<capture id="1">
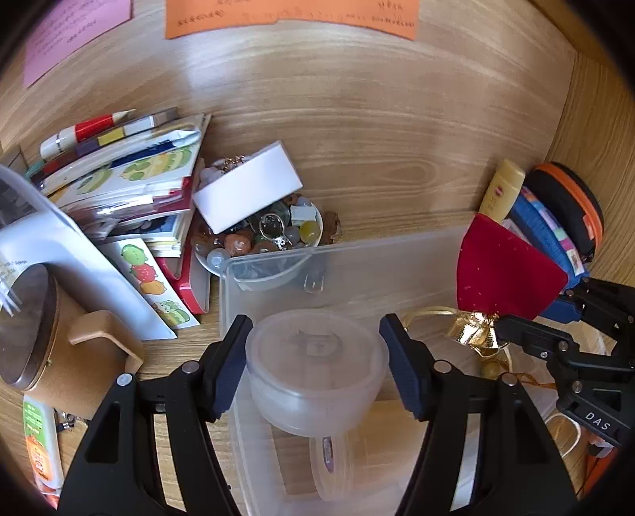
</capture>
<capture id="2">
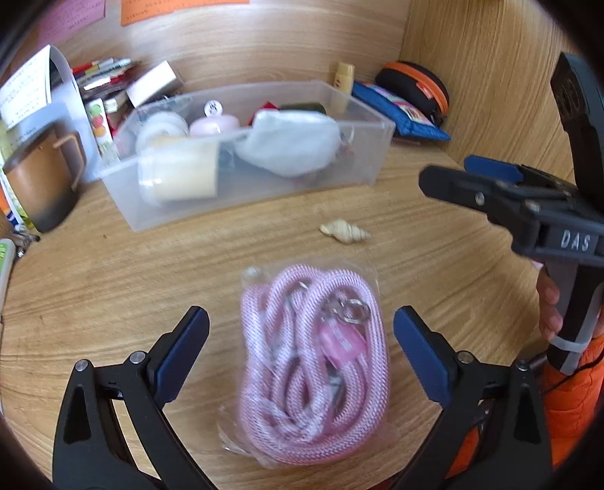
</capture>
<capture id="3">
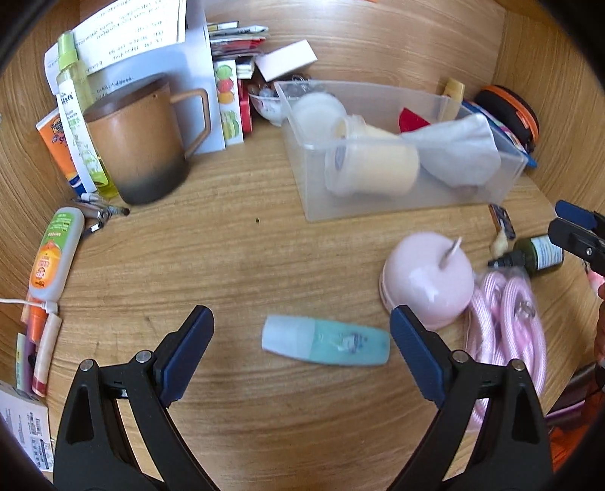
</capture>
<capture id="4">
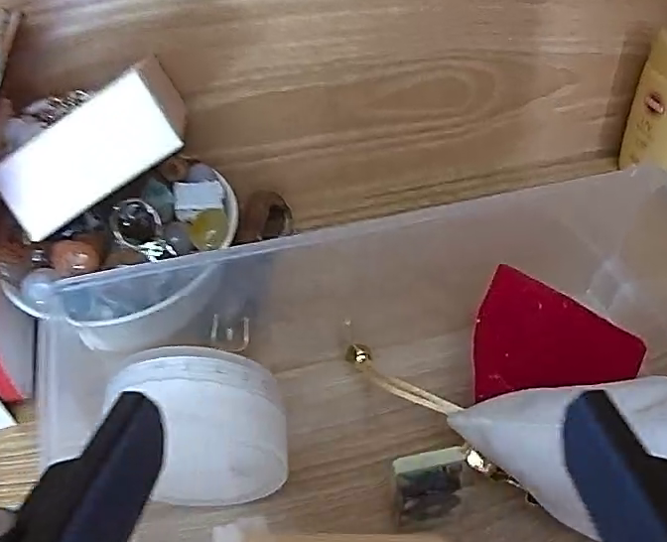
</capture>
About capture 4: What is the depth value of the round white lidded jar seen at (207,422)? Around 17.9 cm.
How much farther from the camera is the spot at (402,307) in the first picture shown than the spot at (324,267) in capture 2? 3.9 cm.
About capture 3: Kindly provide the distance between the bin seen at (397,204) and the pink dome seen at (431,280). Around 9.4 cm.
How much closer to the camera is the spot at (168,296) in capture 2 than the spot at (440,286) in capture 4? 11.0 cm.
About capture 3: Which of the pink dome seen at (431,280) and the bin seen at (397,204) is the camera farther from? The bin.
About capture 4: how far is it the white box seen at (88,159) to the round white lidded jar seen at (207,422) Around 10.4 cm.
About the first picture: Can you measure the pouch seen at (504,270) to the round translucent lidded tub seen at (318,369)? Around 11.8 cm.
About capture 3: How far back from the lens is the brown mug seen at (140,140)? Around 14.4 cm.
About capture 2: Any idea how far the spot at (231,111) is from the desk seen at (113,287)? Around 24.7 cm.
